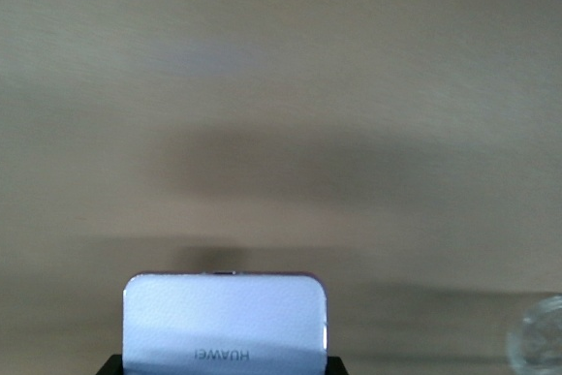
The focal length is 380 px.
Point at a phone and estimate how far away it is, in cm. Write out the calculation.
Location: (225, 350)
Opposite edges: (123, 368), (325, 368)
Apparent span = 325 - 123 = 202 px
Real span ≈ 7.3 cm
Depth = focal length * real span / apparent span = 380 * 7.3 / 202 = 13.7 cm
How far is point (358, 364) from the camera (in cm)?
22.1
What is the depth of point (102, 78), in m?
0.165
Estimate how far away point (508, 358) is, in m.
0.230
